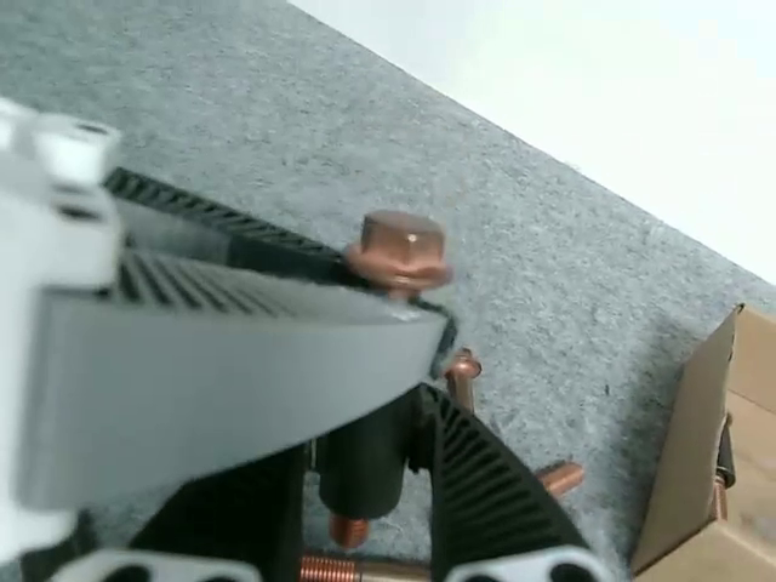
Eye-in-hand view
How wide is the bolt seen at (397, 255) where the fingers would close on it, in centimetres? 1.8cm
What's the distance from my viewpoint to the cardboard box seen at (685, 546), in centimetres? 18.6cm
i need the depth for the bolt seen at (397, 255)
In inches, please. 3.7in
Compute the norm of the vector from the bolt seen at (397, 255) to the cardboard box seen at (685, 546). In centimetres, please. 16.2cm
